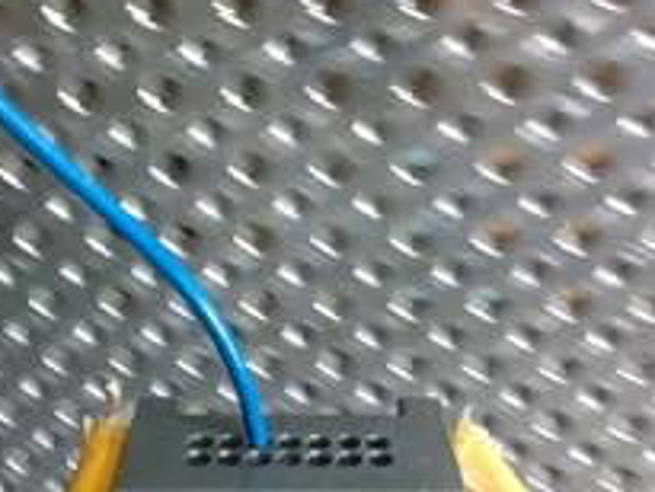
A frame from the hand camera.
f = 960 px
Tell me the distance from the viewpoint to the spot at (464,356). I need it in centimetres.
26.2 cm.
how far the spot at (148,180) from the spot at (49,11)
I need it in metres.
0.046 m.
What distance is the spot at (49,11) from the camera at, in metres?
0.225 m.
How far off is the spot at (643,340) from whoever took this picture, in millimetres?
255 mm.
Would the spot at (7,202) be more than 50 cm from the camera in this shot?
No.
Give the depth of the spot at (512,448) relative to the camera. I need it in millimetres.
277 mm.
